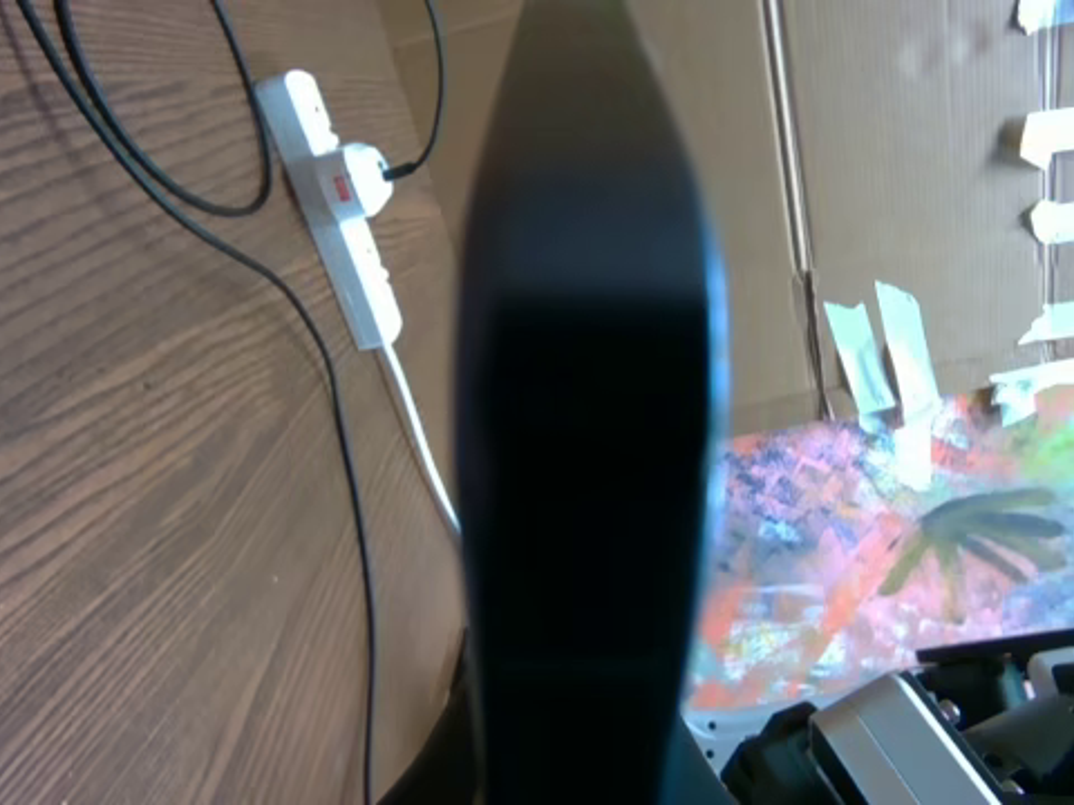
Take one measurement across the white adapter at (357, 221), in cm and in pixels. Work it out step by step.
Physical span ≈ 20.3 cm
Edges: (296, 69), (400, 326)
Apparent span = √((400 − 296)² + (326 − 69)²) = 277 px
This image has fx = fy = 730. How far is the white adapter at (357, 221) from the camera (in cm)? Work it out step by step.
Distance = focal length × physical span ÷ apparent span = 730 × 20.3 ÷ 277 = 53.5 cm
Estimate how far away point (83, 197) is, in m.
0.32
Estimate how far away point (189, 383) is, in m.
0.36
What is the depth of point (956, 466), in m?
1.08
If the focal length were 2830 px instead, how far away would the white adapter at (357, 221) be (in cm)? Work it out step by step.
Distance = focal length × physical span ÷ apparent span = 2830 × 20.3 ÷ 277 = 207.4 cm
